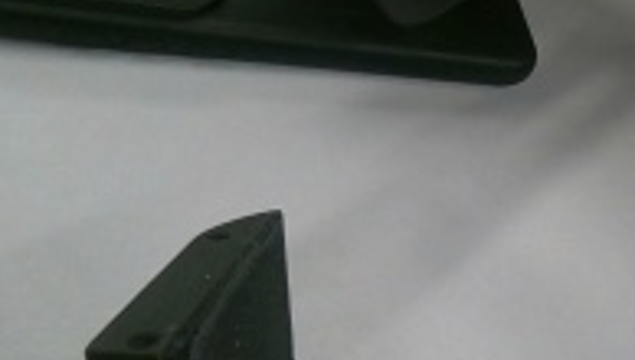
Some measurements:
the spot at pixel column 322, row 40 observed depth: 0.21 m.
the spot at pixel column 400, row 145 observed depth: 0.21 m.
the spot at pixel column 489, row 322 observed depth: 0.18 m.
the spot at pixel column 253, row 80 observed depth: 0.20 m.
